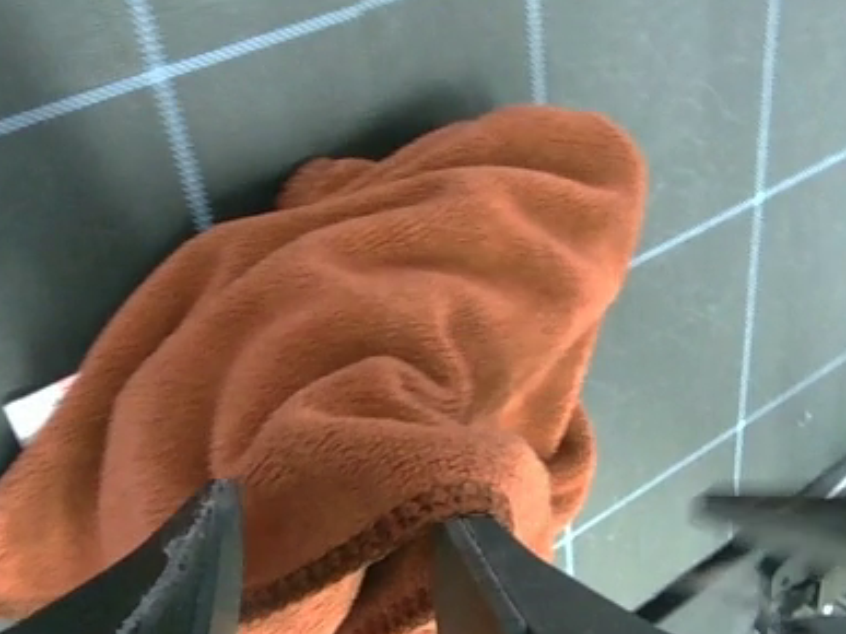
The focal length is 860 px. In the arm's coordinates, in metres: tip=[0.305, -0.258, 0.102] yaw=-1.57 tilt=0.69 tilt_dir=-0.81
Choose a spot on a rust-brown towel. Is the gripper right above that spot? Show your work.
Rust-brown towel: at (363, 353)
Going straight down, the gripper lands at: (334, 501)
Offset right in the image ≈ 0.023 m
Offset up in the image ≈ 0.013 m
Image right, in the arm's axes = (cos(yaw), sin(yaw)) = (cos(-1.57), sin(-1.57)) = (0.001, -1.000)
Image up, in the arm's axes = (-sin(yaw), cos(yaw)) = (1.000, 0.001)
Move = offset right * image right + offset up * image up = 0.023 * (0.001, -1.000) + 0.013 * (1.000, 0.001) = (0.013, -0.023) m
New position = tip + move = (0.305, -0.258) + (0.013, -0.023) = (0.318, -0.281) m
Distance to move = sqrt(0.013^2 + (-0.023)^2) = 0.026 m
Lined up (within 0.02 m)? 0.026 >= 0.02, so no
